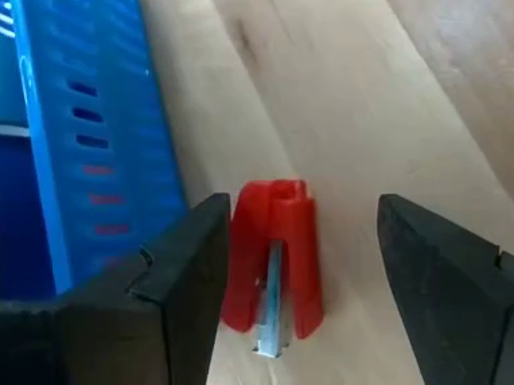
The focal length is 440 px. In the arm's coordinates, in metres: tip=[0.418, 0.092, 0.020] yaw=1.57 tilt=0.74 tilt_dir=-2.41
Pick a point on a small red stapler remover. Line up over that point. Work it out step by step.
Small red stapler remover: at (275, 256)
Going straight down, the gripper lands at: (316, 225)
Error right in the picture ≈ -0.010 m
Error up in the picture ≈ -0.007 m
Picture right, in the arm's axes = (cos(yaw), sin(yaw)) = (cos(1.57), sin(1.57)) = (0.001, 1.000)
Picture up, in the arm's axes = (-sin(yaw), cos(yaw)) = (-1.000, 0.001)
Move = error right × picture right + error up × picture up = -0.010 × (0.001, 1.000) + (-0.007) × (-1.000, 0.001) = (0.007, -0.010) m
New position = tip + move = (0.418, 0.092) + (0.007, -0.010) = (0.425, 0.082) m
Length of the move = √(0.007² + (-0.010)²) = 0.012 m
Already lined up (within 0.02 m)? 0.012 < 0.02, so yes
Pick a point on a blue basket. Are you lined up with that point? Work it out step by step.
Blue basket: at (94, 102)
Going straight down, the gripper lands at: (316, 225)
Error right in the picture ≈ -0.043 m
Error up in the picture ≈ 0.031 m
Picture right, in the arm's axes = (cos(yaw), sin(yaw)) = (cos(1.57), sin(1.57)) = (0.001, 1.000)
Picture up, in the arm's axes = (-sin(yaw), cos(yaw)) = (-1.000, 0.001)
Move = error right × picture right + error up × picture up = -0.043 × (0.001, 1.000) + 0.031 × (-1.000, 0.001) = (-0.031, -0.043) m
New position = tip + move = (0.418, 0.092) + (-0.031, -0.043) = (0.387, 0.049) m
Length of the move = √((-0.031)² + (-0.043)²) = 0.053 m
Lined up (within 0.02 m)? 0.053 ≥ 0.02, so no
